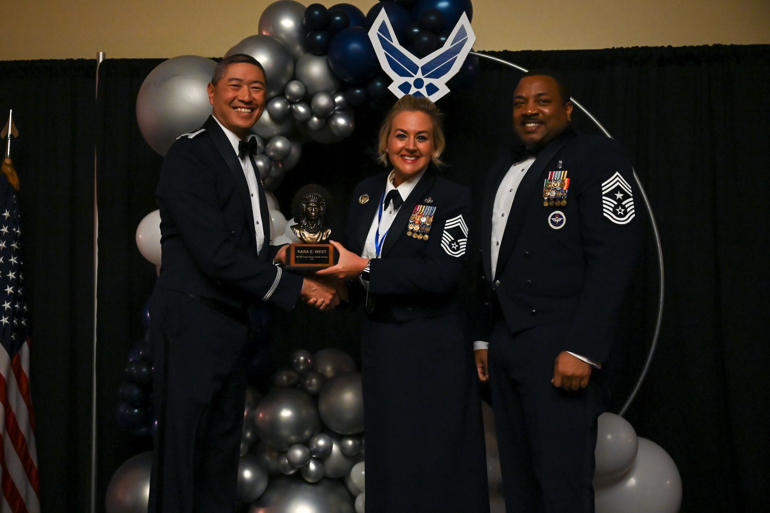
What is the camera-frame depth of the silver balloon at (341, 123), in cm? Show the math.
Edges: (341, 110), (341, 139)
True size across the line of sight ≈ 14.9 cm
Apparent size = 139 - 110 = 29 px
Focal length ≈ 640 px
Depth = focal length * true size / apparent size = 640 * 14.9 / 29 = 328.8 cm
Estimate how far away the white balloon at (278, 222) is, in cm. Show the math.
Edges: (272, 209), (273, 238)
True size across the line of sight ≈ 14.9 cm
Apparent size = sqrt((273 - 272)^2 + (238 - 209)^2) = 29 px
Depth = focal length * true size / apparent size = 640 * 14.9 / 29 = 328.8 cm
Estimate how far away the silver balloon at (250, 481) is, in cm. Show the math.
Edges: (251, 454), (247, 503)
True size across the line of sight ≈ 23.0 cm
Apparent size = sqrt((251 - 247)^2 + (503 - 454)^2) = 49 px
Depth = focal length * true size / apparent size = 640 * 23.0 / 49 = 300.4 cm
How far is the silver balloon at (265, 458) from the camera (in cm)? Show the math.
Edges: (255, 443), (279, 473)
True size across the line of sight ≈ 18.8 cm
Apparent size = sqrt((279 - 255)^2 + (473 - 443)^2) = 38 px
Depth = focal length * true size / apparent size = 640 * 18.8 / 38 = 316.6 cm
